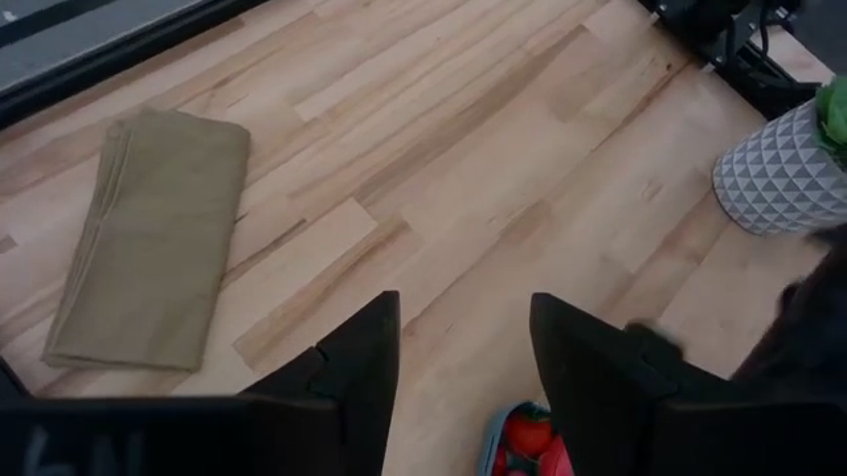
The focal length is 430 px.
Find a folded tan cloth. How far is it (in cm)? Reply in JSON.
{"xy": [151, 251], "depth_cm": 37.7}
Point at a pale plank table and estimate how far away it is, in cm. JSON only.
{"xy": [450, 146], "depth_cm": 49.0}
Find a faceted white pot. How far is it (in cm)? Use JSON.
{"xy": [776, 172], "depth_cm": 46.0}
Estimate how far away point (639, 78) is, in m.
0.588
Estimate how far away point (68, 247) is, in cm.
37.4
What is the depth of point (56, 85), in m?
0.406
